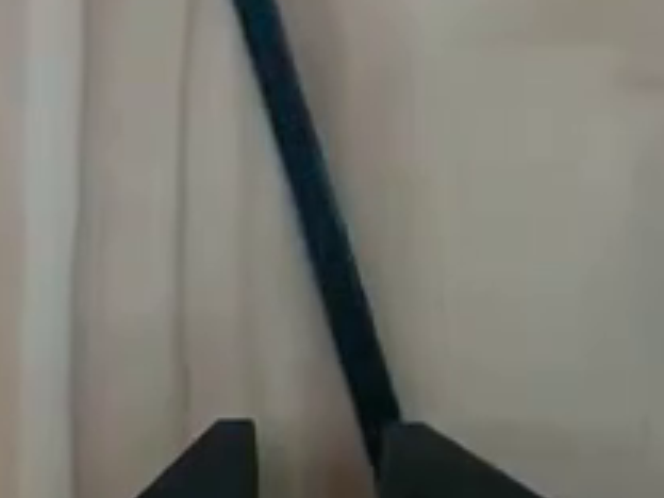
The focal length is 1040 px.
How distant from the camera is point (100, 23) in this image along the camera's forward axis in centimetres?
12.0

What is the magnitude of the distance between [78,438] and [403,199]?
4.5 cm

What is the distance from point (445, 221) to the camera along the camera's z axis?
0.12m

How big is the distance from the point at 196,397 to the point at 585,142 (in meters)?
0.06

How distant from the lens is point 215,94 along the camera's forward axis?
0.12 metres

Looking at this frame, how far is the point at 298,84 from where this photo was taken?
0.394 ft

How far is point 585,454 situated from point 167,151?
5.8 centimetres

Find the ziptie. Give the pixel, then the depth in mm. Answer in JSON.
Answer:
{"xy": [269, 81], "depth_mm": 120}

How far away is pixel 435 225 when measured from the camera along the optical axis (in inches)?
4.73

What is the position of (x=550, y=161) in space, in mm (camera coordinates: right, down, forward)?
(25, -10, 124)

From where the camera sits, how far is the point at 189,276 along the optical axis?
0.12 meters

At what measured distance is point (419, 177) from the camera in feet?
0.40

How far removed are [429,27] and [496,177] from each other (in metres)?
0.02

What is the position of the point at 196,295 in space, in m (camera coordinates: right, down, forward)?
(-0.015, 0.005, 0.114)

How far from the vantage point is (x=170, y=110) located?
0.389 ft
